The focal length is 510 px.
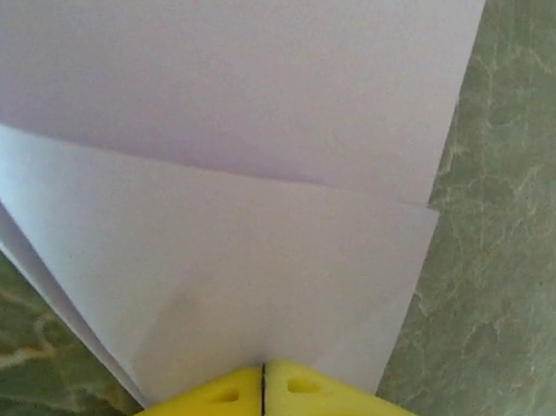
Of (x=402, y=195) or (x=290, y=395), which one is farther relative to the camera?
(x=402, y=195)

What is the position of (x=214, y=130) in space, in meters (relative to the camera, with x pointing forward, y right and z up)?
(0.075, -0.009, 0.011)

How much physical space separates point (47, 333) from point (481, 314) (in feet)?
0.41

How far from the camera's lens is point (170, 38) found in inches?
2.64

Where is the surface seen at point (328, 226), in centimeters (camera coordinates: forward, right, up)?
(9.6, 0.9, -0.3)

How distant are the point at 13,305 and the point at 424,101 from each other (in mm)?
86

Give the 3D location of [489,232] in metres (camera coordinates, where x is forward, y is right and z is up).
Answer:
(0.143, 0.059, -0.007)

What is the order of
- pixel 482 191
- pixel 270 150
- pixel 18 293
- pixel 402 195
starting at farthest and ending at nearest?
pixel 482 191 > pixel 402 195 > pixel 270 150 > pixel 18 293

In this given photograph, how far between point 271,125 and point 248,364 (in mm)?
42

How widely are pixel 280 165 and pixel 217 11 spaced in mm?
27

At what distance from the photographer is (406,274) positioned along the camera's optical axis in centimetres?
11.9

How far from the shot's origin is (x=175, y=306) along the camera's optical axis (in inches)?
3.05

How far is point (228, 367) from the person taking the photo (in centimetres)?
8.8

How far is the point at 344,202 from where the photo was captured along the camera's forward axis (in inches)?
3.84

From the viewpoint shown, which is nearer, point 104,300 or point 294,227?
point 104,300

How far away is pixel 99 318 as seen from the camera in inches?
2.74

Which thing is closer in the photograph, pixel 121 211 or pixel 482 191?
pixel 121 211

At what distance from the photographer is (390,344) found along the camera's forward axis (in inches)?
4.81

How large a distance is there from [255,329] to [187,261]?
0.069 ft

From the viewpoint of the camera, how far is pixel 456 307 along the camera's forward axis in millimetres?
141

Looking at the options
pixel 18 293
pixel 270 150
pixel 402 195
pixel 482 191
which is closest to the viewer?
pixel 18 293

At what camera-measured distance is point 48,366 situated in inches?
2.62

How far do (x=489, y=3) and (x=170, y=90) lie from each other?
0.09 meters
